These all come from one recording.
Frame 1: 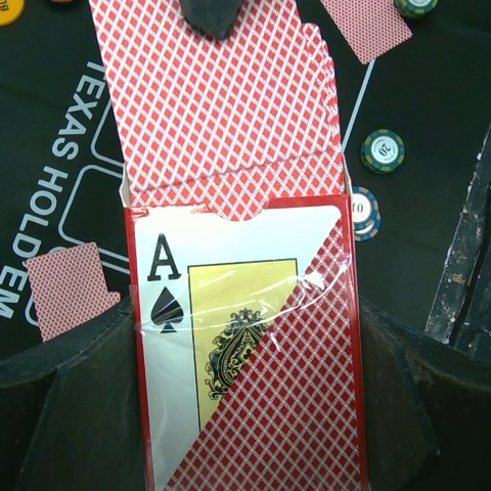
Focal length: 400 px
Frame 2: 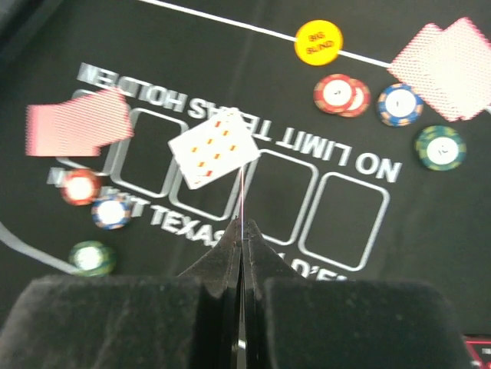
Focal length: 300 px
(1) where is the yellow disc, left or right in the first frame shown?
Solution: left
